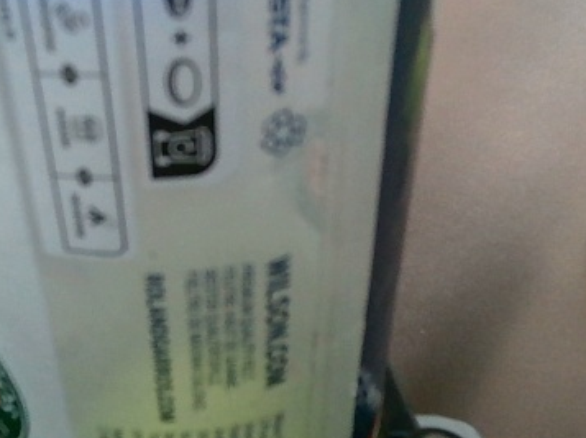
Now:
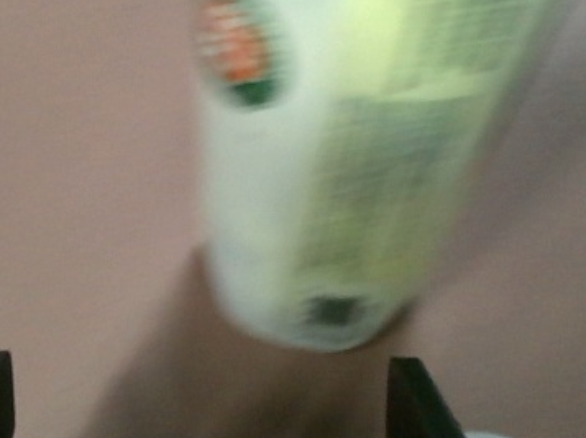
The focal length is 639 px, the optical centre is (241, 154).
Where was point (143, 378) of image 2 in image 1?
out of view
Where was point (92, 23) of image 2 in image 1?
hidden
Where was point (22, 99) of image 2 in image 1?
out of view
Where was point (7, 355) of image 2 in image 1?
on the gripper
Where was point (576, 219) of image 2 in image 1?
out of view
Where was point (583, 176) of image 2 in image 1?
out of view
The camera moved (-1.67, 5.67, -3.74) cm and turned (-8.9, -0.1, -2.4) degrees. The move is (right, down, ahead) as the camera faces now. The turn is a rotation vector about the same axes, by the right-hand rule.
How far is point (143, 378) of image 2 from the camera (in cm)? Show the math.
Match in image 1: out of view, so can't triangulate
Depth ≈ 19.3 cm
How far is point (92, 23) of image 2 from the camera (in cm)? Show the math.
Match in image 1: hidden, so can't triangulate
Depth ≈ 29.2 cm
